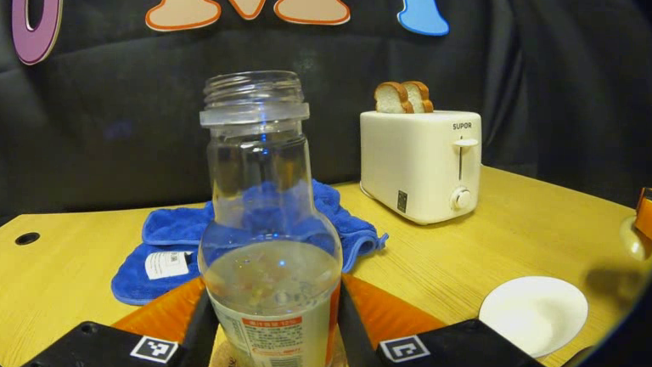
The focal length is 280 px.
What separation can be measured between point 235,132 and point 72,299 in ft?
0.938

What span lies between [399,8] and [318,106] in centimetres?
30.7

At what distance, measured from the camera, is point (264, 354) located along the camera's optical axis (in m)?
0.103

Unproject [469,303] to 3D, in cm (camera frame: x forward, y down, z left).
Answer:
(19.9, 12.4, -13.5)

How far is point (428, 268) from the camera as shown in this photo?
0.259m

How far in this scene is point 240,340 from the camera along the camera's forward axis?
103 millimetres

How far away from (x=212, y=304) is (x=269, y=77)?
11.2cm

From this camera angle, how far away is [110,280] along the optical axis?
212mm

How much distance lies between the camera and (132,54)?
293 millimetres

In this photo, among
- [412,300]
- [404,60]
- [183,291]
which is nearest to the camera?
[183,291]

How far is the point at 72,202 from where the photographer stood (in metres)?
0.342

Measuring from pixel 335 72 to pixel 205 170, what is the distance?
295 millimetres

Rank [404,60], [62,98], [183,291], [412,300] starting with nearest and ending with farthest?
[183,291], [412,300], [62,98], [404,60]

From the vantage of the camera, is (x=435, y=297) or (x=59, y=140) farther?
(x=59, y=140)

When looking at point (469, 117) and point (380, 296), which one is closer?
point (380, 296)

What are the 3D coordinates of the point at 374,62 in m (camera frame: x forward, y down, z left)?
(0.457, -0.251, -0.100)

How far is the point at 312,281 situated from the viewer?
0.100m

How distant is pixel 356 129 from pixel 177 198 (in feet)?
1.162

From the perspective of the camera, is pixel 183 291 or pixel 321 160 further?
pixel 321 160

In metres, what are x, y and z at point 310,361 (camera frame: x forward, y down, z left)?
(0.116, 0.108, 0.003)

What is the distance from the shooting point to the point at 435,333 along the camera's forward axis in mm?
80

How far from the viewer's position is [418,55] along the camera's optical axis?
0.489m

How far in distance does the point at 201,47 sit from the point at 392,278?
431mm
